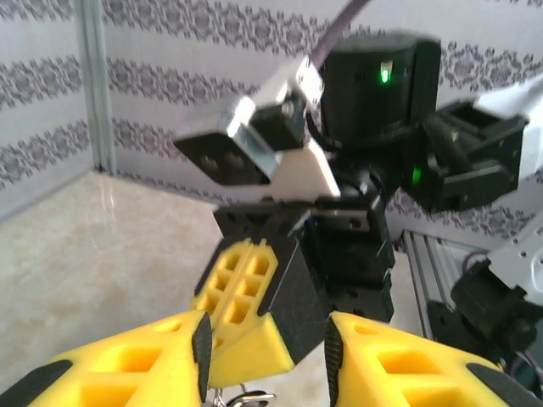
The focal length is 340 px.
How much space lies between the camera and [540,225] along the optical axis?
35.2 centimetres

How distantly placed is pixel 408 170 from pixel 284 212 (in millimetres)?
119

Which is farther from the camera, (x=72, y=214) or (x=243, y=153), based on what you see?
(x=72, y=214)

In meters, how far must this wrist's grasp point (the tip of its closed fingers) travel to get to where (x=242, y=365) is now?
0.059

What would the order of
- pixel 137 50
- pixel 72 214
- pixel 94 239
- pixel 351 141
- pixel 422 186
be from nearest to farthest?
1. pixel 351 141
2. pixel 422 186
3. pixel 94 239
4. pixel 72 214
5. pixel 137 50

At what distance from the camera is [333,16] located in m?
0.575

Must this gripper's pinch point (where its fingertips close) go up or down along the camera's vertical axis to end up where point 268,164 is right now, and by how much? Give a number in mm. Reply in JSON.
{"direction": "up", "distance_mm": 53}

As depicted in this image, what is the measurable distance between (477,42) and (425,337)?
48.1 centimetres

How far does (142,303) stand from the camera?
464mm

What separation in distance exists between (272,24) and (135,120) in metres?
0.378

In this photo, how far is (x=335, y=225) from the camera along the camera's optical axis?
170 millimetres

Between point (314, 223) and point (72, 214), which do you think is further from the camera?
point (72, 214)

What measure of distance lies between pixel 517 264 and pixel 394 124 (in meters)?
0.280

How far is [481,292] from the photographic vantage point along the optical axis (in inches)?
15.42

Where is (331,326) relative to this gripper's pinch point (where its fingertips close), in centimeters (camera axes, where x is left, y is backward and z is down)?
(-1.7, 0.6, -0.2)

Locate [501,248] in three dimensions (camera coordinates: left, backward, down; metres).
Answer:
(-0.276, -0.388, 0.049)

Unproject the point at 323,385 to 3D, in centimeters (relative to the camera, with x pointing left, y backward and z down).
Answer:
(-7.0, -39.9, 21.6)

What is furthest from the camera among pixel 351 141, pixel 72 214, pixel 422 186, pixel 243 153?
pixel 72 214

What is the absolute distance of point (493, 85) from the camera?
566mm

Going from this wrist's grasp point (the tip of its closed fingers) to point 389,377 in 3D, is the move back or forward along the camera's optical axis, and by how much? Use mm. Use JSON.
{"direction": "back", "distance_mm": 33}

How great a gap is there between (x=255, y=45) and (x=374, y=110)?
1.645 ft

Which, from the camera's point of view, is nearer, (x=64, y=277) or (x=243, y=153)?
(x=243, y=153)

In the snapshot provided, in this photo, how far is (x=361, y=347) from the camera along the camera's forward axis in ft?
0.233

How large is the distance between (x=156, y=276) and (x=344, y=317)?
1.553 feet

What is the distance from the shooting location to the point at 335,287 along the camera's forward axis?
0.182m

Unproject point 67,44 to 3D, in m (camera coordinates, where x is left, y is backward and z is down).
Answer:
(0.392, -0.652, -0.320)

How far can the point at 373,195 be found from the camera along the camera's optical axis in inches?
6.36
